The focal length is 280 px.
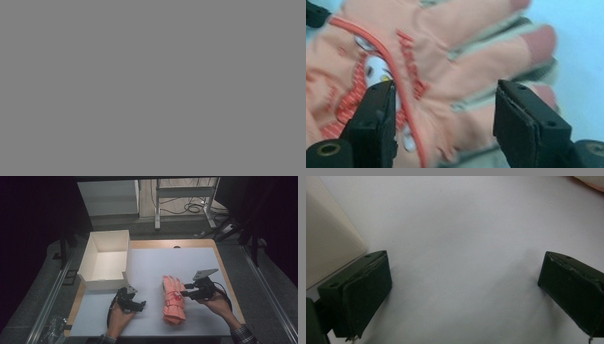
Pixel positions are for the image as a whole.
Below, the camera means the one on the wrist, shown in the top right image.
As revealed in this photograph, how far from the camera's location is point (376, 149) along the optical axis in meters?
0.070

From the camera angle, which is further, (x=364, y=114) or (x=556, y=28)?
(x=556, y=28)

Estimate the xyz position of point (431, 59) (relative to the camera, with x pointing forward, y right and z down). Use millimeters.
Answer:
(155, -14, -13)

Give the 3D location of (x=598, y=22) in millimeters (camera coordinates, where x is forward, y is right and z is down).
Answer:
(245, 119, -52)

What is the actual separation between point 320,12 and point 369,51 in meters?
0.122

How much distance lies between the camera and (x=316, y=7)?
230mm

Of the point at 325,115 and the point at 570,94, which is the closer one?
the point at 325,115

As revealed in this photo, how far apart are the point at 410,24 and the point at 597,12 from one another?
17.5 cm

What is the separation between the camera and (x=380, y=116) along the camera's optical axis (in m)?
0.075

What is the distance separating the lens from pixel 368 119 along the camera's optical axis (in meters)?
0.074

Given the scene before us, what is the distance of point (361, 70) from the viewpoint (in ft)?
0.471

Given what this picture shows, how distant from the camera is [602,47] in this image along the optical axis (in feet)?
0.767

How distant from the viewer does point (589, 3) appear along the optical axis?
0.836 ft

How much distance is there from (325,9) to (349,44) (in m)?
0.117

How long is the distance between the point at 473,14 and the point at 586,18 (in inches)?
5.02

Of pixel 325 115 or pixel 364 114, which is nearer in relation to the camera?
pixel 364 114

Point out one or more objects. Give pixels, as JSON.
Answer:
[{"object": "glove", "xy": [408, 68]}]

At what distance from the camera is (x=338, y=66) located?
5.66 inches
